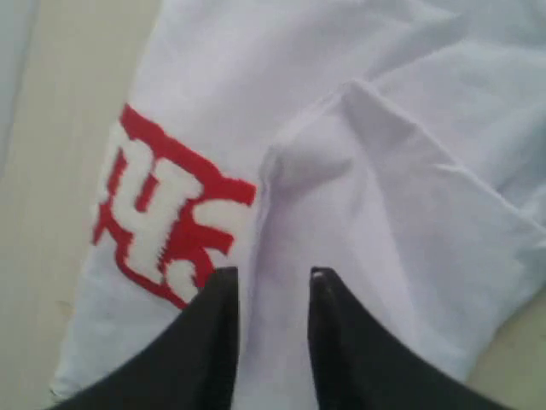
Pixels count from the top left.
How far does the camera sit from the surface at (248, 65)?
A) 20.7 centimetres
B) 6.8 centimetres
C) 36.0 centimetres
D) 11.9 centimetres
A
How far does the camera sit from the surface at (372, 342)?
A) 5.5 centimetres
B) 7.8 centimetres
B
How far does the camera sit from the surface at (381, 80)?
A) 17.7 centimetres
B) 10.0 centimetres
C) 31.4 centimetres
A
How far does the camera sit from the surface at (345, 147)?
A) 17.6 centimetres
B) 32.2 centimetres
A
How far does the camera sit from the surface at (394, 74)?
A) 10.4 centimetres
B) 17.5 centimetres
B
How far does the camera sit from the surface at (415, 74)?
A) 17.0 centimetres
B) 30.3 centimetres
A
